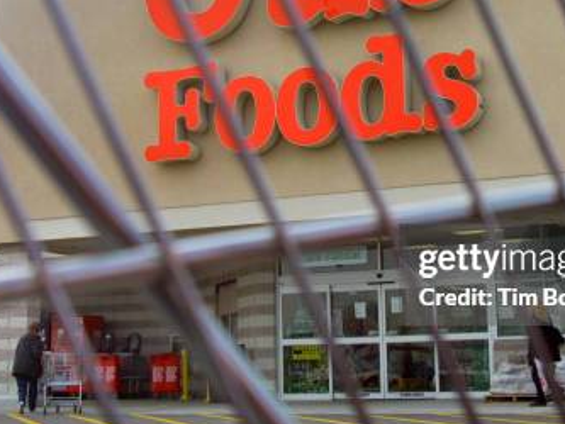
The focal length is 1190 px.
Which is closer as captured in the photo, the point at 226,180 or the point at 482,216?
the point at 482,216

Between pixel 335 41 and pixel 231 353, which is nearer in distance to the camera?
pixel 231 353

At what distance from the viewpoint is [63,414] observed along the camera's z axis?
18.8 meters

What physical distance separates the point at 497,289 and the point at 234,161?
4772 mm

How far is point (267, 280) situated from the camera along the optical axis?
69.2 feet

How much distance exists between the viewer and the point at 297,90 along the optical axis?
1876 centimetres

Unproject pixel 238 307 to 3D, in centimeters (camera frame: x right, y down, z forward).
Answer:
(-81, 177, 2200)

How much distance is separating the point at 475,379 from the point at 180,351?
6.64 metres

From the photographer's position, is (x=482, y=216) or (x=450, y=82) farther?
(x=450, y=82)

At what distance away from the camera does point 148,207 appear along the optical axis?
1.69m

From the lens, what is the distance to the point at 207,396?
22.0 m

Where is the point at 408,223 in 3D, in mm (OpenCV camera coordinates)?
(206, 18, 1941)

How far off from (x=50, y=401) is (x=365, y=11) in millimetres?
8385

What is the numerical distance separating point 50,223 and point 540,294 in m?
8.59

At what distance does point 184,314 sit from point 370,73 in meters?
16.8

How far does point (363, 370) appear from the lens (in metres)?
20.2

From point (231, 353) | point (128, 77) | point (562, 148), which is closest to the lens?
point (231, 353)

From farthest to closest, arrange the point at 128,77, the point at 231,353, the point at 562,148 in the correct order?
the point at 128,77 > the point at 562,148 > the point at 231,353

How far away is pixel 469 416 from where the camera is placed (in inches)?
81.3

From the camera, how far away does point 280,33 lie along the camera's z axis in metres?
19.2

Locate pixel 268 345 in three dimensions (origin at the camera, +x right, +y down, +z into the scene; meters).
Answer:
(-0.24, 2.34, 21.03)

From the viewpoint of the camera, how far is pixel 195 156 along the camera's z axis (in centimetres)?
1978

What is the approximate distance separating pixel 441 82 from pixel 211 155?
4.24 meters
